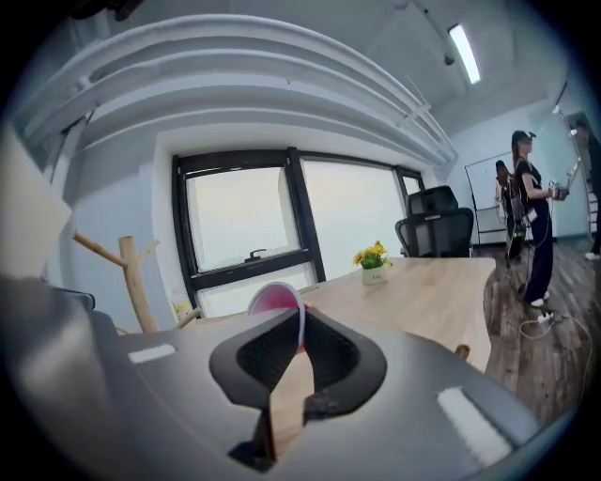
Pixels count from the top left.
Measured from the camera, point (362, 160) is 1.48m away.
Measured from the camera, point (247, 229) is 1.00m away.
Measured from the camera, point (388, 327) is 0.32m away.
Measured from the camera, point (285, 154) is 1.09m away.
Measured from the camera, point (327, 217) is 1.24m away.
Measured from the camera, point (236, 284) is 0.91m away.
